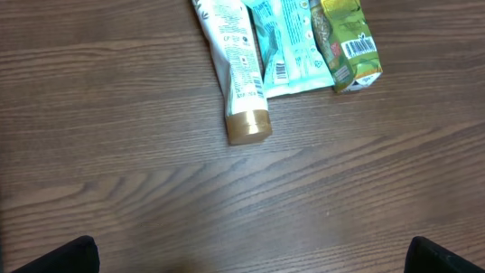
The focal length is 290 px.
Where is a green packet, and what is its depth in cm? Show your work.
Pixel: (345, 40)
Opposite edges: (318, 44), (368, 27)
Size in the image = sqrt((368 - 318)^2 + (44 - 27)^2) = 53 px
Actual size: about 5.7 cm
Depth = focal length * actual size / size in the image = 290 * 5.7 / 53 = 31.2 cm
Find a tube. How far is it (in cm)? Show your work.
Pixel: (220, 8)
Opposite edges: (215, 65), (257, 54)
Size in the image = sqrt((257 - 215)^2 + (65 - 54)^2) = 43 px
Actual size: about 4.9 cm
Depth = focal length * actual size / size in the image = 290 * 4.9 / 43 = 33.0 cm
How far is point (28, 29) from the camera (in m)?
0.34
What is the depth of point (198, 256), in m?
0.33
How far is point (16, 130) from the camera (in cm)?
32.4
